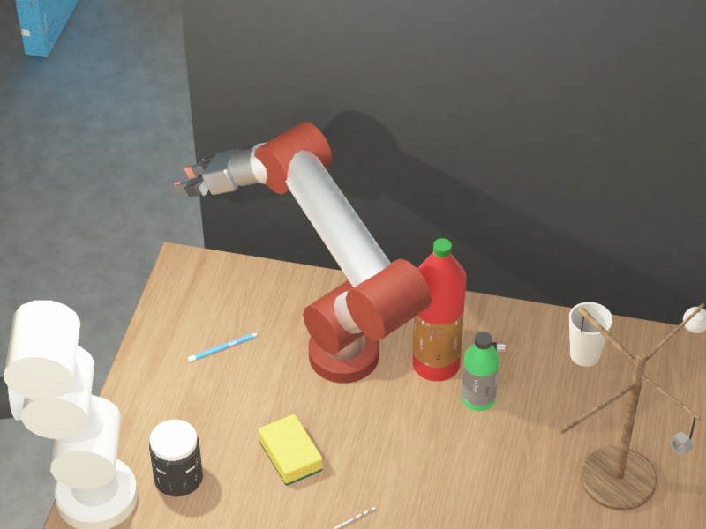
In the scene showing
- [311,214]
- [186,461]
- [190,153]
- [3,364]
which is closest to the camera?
[186,461]

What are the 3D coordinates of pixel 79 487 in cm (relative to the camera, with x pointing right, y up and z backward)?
(-44.6, -36.4, -271.4)

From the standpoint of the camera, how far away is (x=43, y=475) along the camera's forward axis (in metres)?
3.638

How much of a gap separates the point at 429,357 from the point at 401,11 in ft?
2.082

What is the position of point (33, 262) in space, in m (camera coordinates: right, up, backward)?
(-0.785, 0.005, -4.079)

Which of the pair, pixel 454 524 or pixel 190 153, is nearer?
pixel 454 524

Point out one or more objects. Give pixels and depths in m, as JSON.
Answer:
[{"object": "ball", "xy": [695, 321], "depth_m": 2.669}, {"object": "sponge", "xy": [290, 450], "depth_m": 2.860}]

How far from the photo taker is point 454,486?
9.358 feet

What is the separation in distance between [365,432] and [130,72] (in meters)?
1.941

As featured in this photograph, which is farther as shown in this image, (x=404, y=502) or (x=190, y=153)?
(x=190, y=153)

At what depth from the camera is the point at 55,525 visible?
2.799m

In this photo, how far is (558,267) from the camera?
342.9cm

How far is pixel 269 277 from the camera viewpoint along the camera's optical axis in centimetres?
318.9

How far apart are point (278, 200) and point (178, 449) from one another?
0.844m

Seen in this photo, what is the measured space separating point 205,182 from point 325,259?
49.4 cm

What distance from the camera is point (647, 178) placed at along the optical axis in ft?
10.496

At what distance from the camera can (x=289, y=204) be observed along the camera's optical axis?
3.470 m

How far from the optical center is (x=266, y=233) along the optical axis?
3551 millimetres
